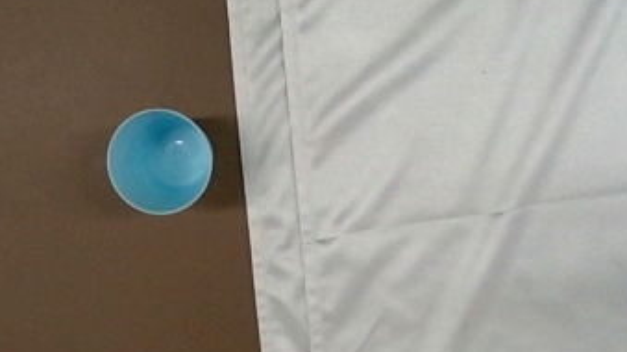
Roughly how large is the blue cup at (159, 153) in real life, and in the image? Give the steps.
True span ≈ 8.0 cm
Endpoints: (159, 110), (159, 213)
Span in pixels = 213 - 110 = 103 px
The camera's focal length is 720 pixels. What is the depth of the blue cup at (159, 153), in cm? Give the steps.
Distance = focal length × true span / span in pixels = 720 × 8.0 / 103 = 55.9 cm
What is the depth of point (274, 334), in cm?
62.4
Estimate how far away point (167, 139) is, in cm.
59.7
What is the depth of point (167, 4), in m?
0.577
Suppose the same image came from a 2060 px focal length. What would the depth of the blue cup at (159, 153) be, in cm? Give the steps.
Distance = focal length × true span / span in pixels = 2060 × 8.0 / 103 = 160.0 cm
